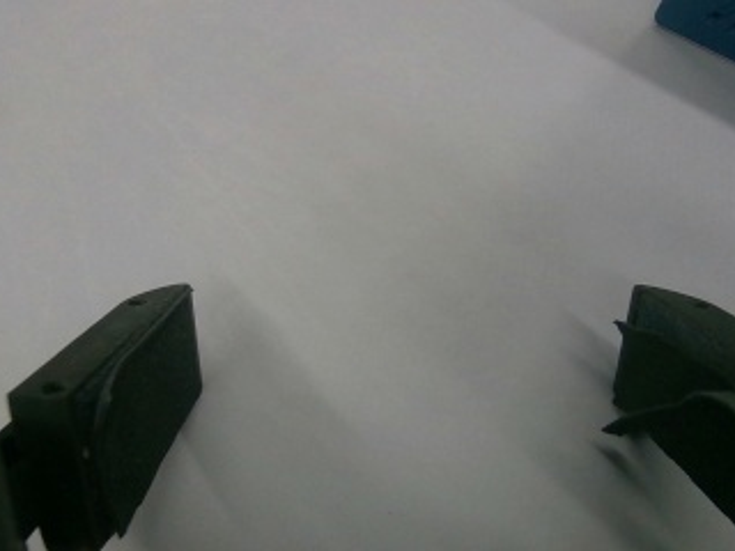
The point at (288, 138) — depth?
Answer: 13.1 cm
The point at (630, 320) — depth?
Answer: 8.5 cm
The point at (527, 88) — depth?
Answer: 13.8 cm
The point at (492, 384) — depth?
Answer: 10.3 cm
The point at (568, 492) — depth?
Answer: 9.4 cm
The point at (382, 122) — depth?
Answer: 13.3 cm
